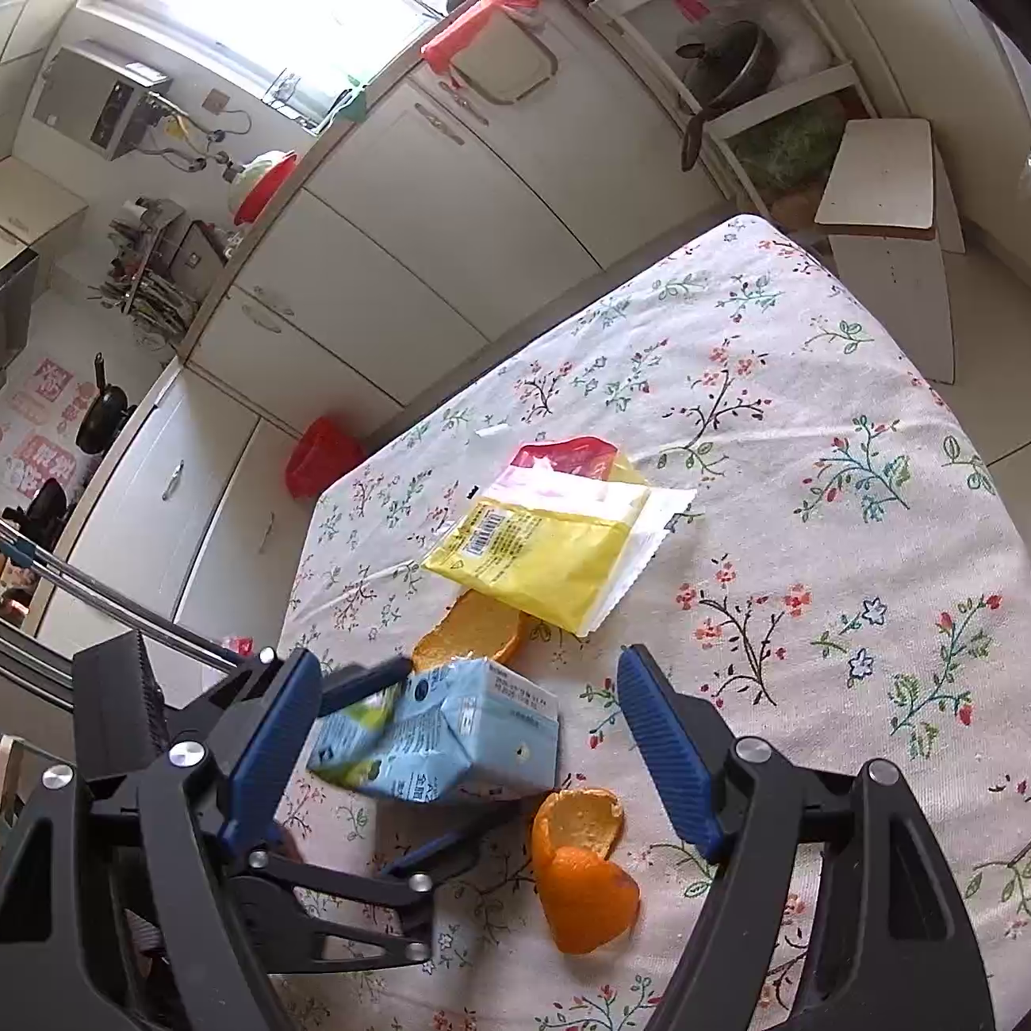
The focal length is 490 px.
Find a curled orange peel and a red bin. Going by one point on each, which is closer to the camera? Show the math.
Curled orange peel: at (581, 881), depth ≈ 12.0 cm
Red bin: at (320, 455), depth ≈ 139.2 cm
Compare the depths: 12.0 < 139.2
Answer: curled orange peel
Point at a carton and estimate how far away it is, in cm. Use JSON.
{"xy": [470, 738], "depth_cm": 15.9}
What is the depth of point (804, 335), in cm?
17.6
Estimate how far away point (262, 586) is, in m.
1.332
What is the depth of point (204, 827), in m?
0.058
